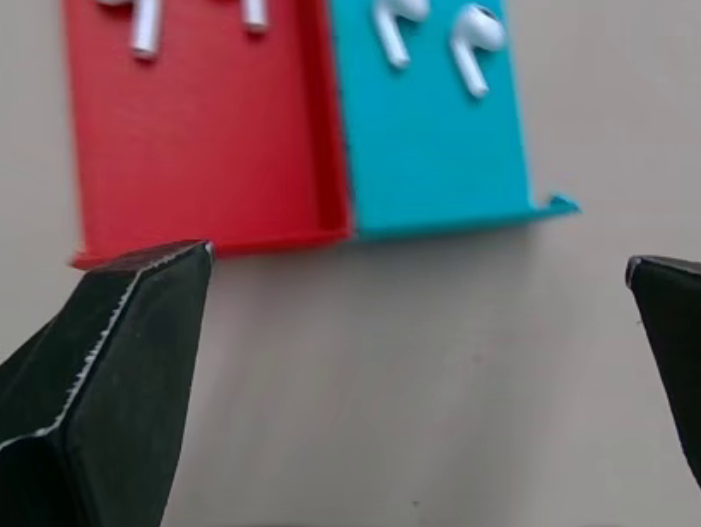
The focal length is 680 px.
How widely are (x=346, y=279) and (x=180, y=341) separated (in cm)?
13.1

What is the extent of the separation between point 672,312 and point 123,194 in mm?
157

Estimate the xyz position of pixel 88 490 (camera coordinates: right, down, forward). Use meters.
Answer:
(-0.023, 0.020, 0.062)

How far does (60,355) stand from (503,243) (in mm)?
184

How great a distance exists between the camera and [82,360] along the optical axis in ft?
0.211

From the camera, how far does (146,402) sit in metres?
0.074

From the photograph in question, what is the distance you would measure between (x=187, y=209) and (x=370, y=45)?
8.2 cm

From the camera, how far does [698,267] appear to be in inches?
3.47

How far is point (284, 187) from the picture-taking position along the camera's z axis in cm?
21.0

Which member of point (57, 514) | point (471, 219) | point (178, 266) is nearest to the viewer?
point (57, 514)

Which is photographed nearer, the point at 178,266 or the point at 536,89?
the point at 178,266

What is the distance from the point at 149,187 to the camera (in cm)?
20.0

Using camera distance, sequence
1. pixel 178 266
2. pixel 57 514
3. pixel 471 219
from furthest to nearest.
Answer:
pixel 471 219 > pixel 178 266 > pixel 57 514

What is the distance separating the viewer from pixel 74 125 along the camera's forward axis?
0.197 metres

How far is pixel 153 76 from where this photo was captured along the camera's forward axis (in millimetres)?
203

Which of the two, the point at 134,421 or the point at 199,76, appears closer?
the point at 134,421

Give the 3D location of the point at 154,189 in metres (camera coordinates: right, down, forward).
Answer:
(-0.058, -0.022, 0.201)

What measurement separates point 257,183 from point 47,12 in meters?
0.081

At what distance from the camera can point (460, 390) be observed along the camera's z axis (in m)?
0.219

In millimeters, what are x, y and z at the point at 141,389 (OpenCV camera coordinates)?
(-22, 13, 73)

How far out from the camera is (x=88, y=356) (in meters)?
0.065

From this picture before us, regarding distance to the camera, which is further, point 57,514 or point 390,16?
point 390,16
